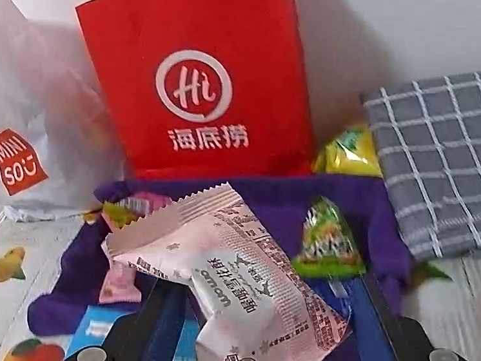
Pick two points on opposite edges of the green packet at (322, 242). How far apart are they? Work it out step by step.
Physical size ≈ 5.1 cm
Opposite edges: (300, 252), (350, 231)
Size in the image = √((350 − 300)² + (252 − 231)²) = 54 px
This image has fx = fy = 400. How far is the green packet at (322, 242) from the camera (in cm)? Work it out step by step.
Depth = focal length × physical size / size in the image = 400 × 5.1 / 54 = 37.8 cm
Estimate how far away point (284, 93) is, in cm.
40.4
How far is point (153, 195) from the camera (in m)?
0.411
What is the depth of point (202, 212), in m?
0.123
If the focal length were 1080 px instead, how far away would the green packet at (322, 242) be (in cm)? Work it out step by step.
Depth = focal length × physical size / size in the image = 1080 × 5.1 / 54 = 102.0 cm
